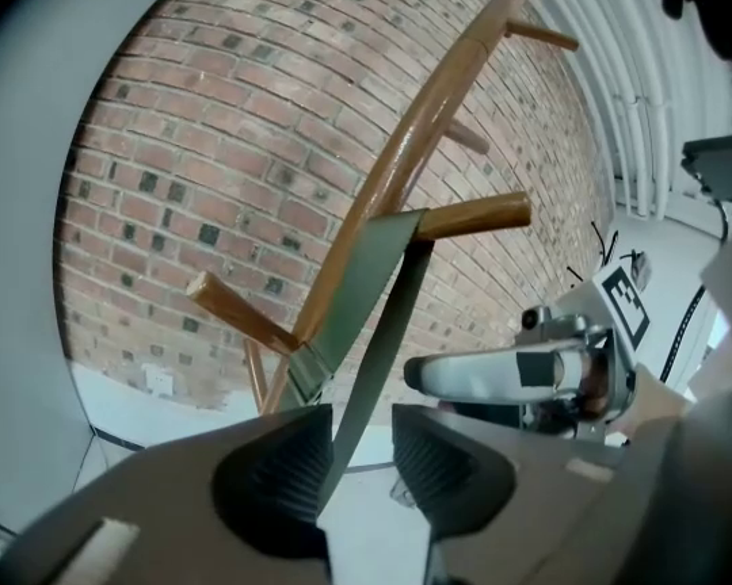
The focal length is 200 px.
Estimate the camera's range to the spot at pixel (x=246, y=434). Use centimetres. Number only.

5.3

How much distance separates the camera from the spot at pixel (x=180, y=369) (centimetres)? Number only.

43.5

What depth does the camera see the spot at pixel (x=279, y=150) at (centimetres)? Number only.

36.0

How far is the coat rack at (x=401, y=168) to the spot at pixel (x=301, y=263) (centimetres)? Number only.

38.1

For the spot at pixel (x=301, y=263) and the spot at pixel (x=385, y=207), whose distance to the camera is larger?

spot at pixel (x=301, y=263)

